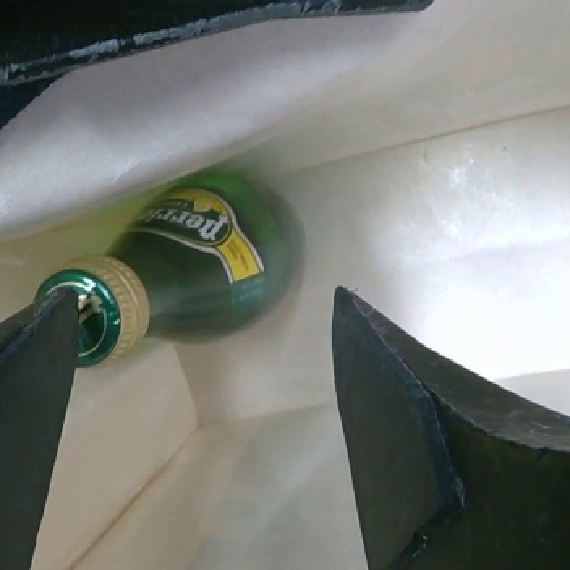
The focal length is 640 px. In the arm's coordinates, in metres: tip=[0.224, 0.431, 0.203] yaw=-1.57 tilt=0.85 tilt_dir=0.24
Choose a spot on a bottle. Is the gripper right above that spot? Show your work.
Bottle: at (206, 259)
Going straight down, the gripper lands at: (284, 256)
Gap right in the picture: about -0.017 m
Gap up in the picture: about 0.003 m
Picture right, in the arm's axes = (cos(yaw), sin(yaw)) = (cos(-1.57), sin(-1.57)) = (0.001, -1.000)
Picture up, in the arm's axes = (-sin(yaw), cos(yaw)) = (1.000, 0.001)
Move = gap right * picture right + gap up * picture up = -0.017 * (0.001, -1.000) + 0.003 * (1.000, 0.001) = (0.003, 0.017) m
Target = tip + move = (0.224, 0.431) + (0.003, 0.017) = (0.227, 0.448) m
Distance to move = sqrt(0.003^2 + 0.017^2) = 0.017 m
Lined up (within 0.02 m)? 0.017 < 0.02, so yes
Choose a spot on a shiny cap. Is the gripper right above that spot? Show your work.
Shiny cap: at (109, 289)
Going straight down, the gripper lands at: (284, 256)
Gap right in the picture: about -0.025 m
Gap up in the picture: about 0.001 m
Picture right, in the arm's axes = (cos(yaw), sin(yaw)) = (cos(-1.57), sin(-1.57)) = (0.001, -1.000)
Picture up, in the arm's axes = (-sin(yaw), cos(yaw)) = (1.000, 0.001)
Move = gap right * picture right + gap up * picture up = -0.025 * (0.001, -1.000) + 0.001 * (1.000, 0.001) = (0.001, 0.025) m
Target = tip + move = (0.224, 0.431) + (0.001, 0.025) = (0.225, 0.456) m
Distance to move = sqrt(0.001^2 + 0.025^2) = 0.025 m
Lined up (within 0.02 m)? 0.025 >= 0.02, so no
